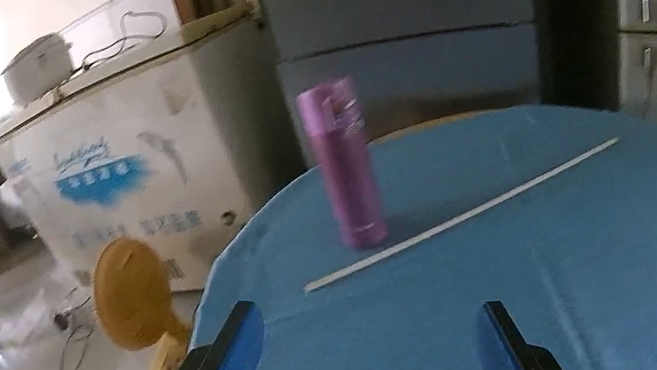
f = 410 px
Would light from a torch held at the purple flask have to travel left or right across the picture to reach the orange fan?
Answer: Left
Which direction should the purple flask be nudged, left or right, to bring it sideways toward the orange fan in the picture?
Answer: Left
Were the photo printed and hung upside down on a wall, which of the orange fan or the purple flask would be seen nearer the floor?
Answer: The purple flask
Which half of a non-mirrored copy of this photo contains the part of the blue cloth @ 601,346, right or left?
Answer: Right
